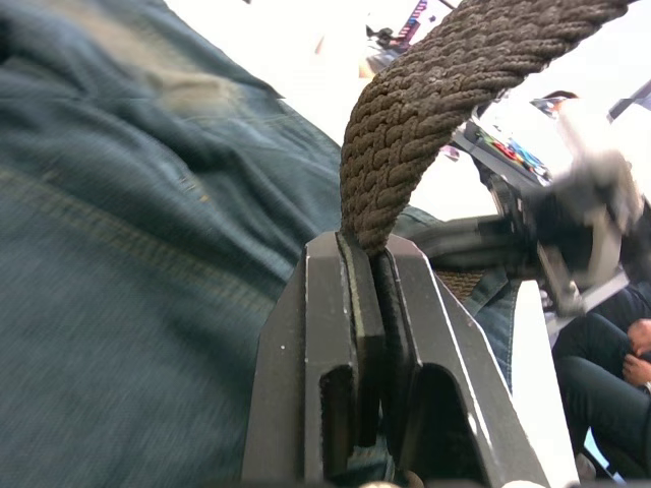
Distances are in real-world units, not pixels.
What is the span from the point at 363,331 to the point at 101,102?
22.2 cm

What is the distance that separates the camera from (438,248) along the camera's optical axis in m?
0.208

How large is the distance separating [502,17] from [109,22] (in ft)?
1.238

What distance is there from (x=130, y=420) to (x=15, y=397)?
0.111ft

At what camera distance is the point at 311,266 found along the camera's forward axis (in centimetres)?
7.2

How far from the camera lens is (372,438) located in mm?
68

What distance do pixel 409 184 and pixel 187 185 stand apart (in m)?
0.170

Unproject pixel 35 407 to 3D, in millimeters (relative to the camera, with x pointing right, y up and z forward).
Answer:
(-88, -50, 121)

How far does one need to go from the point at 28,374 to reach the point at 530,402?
0.293m

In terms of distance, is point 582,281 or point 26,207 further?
point 582,281

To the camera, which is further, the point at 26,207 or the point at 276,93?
the point at 276,93

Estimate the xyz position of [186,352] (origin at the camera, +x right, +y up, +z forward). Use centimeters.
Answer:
(-5.4, -4.3, 15.7)

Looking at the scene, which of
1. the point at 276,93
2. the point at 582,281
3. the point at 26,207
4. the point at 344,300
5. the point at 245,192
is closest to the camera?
the point at 344,300

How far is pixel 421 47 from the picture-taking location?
8.2 centimetres

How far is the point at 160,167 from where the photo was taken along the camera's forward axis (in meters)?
0.203

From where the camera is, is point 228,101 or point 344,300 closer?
point 344,300

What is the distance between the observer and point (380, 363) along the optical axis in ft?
0.207

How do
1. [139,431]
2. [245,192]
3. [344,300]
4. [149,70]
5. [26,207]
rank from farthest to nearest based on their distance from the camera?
[149,70], [245,192], [26,207], [139,431], [344,300]

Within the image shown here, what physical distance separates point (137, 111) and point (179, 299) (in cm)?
12.6

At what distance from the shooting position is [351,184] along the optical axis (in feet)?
0.266

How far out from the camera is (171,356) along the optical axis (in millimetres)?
153

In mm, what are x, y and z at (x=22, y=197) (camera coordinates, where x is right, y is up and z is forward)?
(-123, 18, 162)

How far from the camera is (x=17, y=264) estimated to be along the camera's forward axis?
0.481 ft
